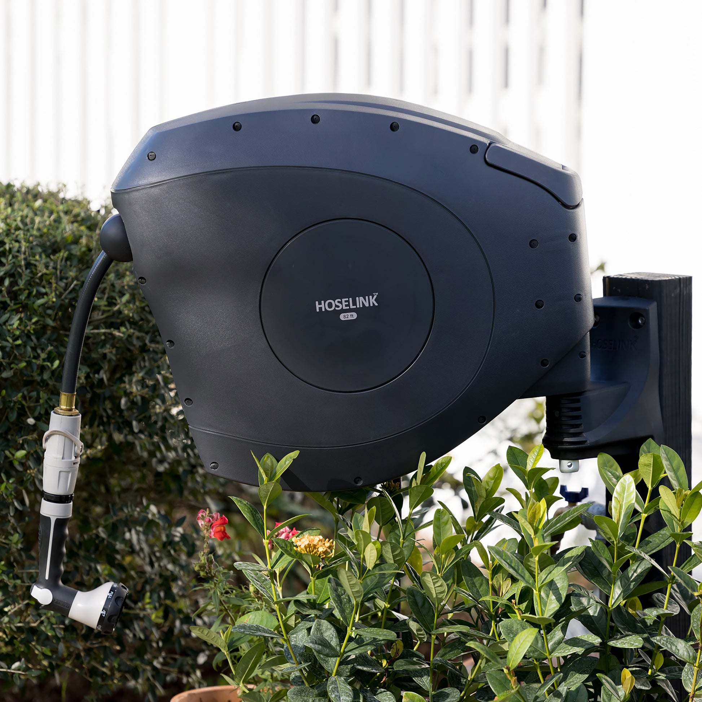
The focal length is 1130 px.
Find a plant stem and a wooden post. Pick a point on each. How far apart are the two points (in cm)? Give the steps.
Plant stem: at (276, 597), depth ≈ 115.1 cm
Wooden post: at (670, 374), depth ≈ 133.4 cm
Offset in the image plane ≈ 50.4 cm
Depth offset = 133.4 - 115.1 = 18.3 cm
Total distance = sqrt(offset in the image plane^2 + depth offset^2) = sqrt(50.4^2 + 18.3^2) = 53.6 cm
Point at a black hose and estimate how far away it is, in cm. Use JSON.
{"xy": [82, 321], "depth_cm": 127.1}
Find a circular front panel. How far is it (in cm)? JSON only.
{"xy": [347, 306], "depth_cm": 118.8}
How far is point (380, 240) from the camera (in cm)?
118.5
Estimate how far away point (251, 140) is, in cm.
116.5
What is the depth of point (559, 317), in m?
1.220
